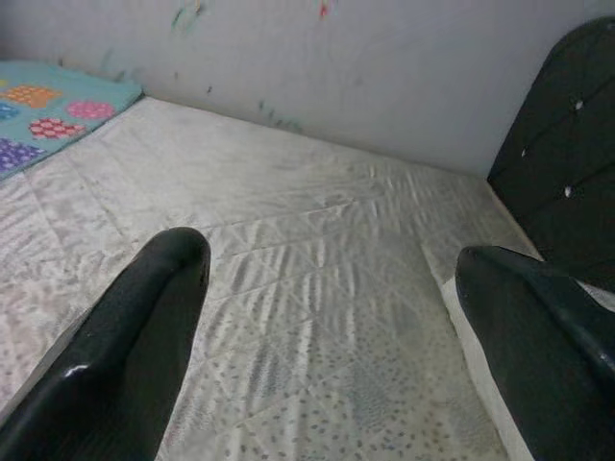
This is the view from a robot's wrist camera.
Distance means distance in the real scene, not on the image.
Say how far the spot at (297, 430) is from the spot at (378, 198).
69.2 cm

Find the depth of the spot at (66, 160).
86.6 cm

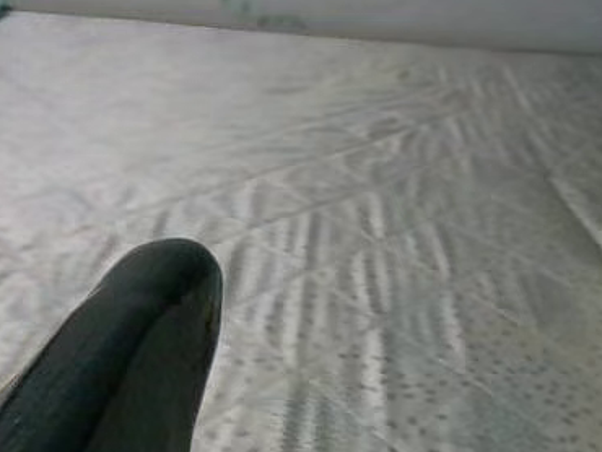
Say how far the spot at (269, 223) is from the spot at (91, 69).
51.8 cm

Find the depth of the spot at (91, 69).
107.1 cm

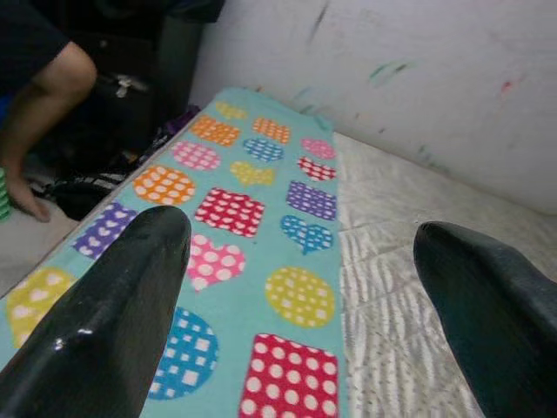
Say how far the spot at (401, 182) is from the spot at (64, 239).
100.6 cm

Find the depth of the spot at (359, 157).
125.9 cm

